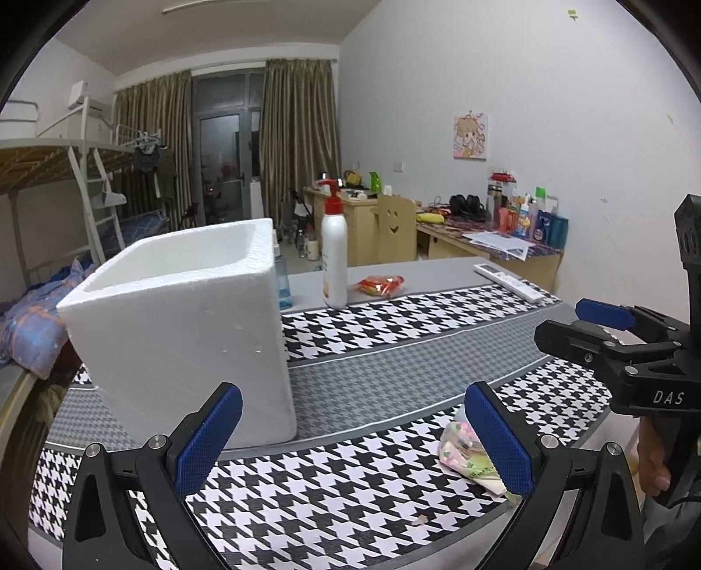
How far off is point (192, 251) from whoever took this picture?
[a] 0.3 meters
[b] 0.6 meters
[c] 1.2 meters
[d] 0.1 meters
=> a
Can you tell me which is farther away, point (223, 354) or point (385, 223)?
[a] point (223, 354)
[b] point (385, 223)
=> b
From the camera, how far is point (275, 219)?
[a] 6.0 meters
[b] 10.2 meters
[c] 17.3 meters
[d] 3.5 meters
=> d
